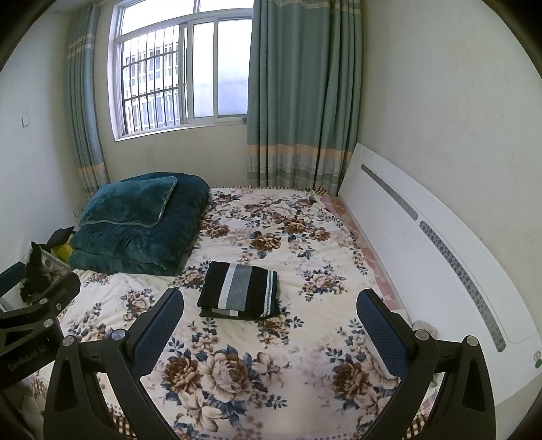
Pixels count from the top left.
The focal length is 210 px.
Q1. Can you measure the spot at pixel column 384, row 228 to the white headboard @ column 423, row 244? Reply in plain English.
A1. The actual distance between the spot at pixel column 384, row 228 and the white headboard @ column 423, row 244 is close to 28.7 cm.

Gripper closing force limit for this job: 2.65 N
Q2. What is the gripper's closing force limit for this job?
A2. 2.65 N

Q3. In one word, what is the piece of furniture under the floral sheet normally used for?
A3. Sleeping

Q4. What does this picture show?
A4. A robot gripper's black fingers reach over a bed with a floral sheet, where a dark striped cloth lies near folded teal bedding, with a curtained window behind.

Q5. What's the depth to the spot at pixel column 120, row 142? Reply in plain English.
A5. The depth of the spot at pixel column 120, row 142 is 140.6 cm.

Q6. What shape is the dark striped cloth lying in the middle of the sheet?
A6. Roughly rectangular

Q7. Range to the white headboard @ column 423, row 244? Reply in plain English.
A7. From the viewpoint of this photo, the white headboard @ column 423, row 244 is 68.1 cm away.

Q8. How far from the camera would you say the spot at pixel column 384, row 228 is? Reply in plain English.
A8. The spot at pixel column 384, row 228 has a depth from the camera of 95.8 cm.

